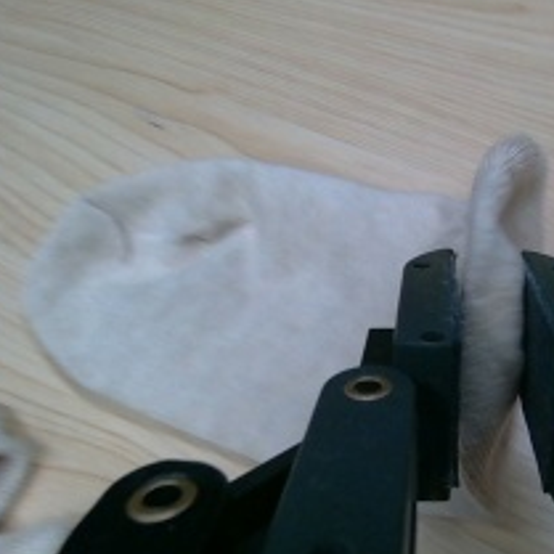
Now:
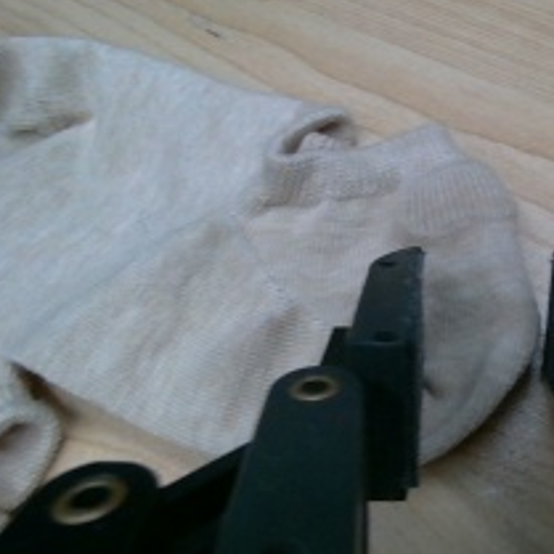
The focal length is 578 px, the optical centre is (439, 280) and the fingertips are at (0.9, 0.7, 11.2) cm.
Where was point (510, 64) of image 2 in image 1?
[400, 141]
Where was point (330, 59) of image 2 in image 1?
[253, 143]
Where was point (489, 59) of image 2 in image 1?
[383, 137]
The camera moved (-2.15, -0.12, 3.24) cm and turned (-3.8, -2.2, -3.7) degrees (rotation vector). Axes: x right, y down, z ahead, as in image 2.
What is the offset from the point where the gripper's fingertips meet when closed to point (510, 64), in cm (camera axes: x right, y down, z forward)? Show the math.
Same point in image 1: (400, 141)
Lens distortion: small
Without the rotation = (400, 141) rotated by (3.8, 2.2, 3.7) degrees = (432, 98)
Parallax in x = 432 - 510 = -78 px
Pixels from centre = 432 - 439 = -7 px
Depth = (focal length * move right - pixels from centre * move ahead) / parallax = (578 * (-2.15) - (-7) * 3.24) / (-78) = (-1242.7 - (-22.68)) / (-78) = -1220.02 / (-78) = 15.6 cm
Right of the camera = (x - centre x) * depth / focal length = (510 - 439) * 15.6 / 578 = 1.9 cm
Down from the camera = (y - centre y) * depth / focal length = (64 - 280) * 15.6 / 578 = -5.8 cm
Offset = (right, down, depth) - fingertips = (1.9, -5.8, 15.6) - (0.9, 0.7, 11.2) = (1.0, -6.5, 4.4) cm
If I closed now, would that point be between the fingertips? no
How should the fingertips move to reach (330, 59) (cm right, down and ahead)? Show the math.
Same point in image 1: (253, 143)
Lens distortion: small
Without the rotation = (253, 143) rotated by (3.8, 2.2, 3.7) degrees = (284, 92)
Parallax in x = 284 - 330 = -46 px
Pixels from centre = 284 - 439 = -155 px
Depth = (focal length * move right - pixels from centre * move ahead) / parallax = (578 * (-2.15) - (-155) * 3.24) / (-46) = (-1242.7 - (-502.2)) / (-46) = -740.5 / (-46) = 16.1 cm
Right of the camera = (x - centre x) * depth / focal length = (330 - 439) * 16.1 / 578 = -3.0 cm
Down from the camera = (y - centre y) * depth / focal length = (59 - 280) * 16.1 / 578 = -6.2 cm
Offset = (right, down, depth) - fingertips = (-3.0, -6.2, 16.1) - (0.9, 0.7, 11.2) = (-3.9, -6.9, 4.9) cm
If I closed now, would that point be between the fingertips? no
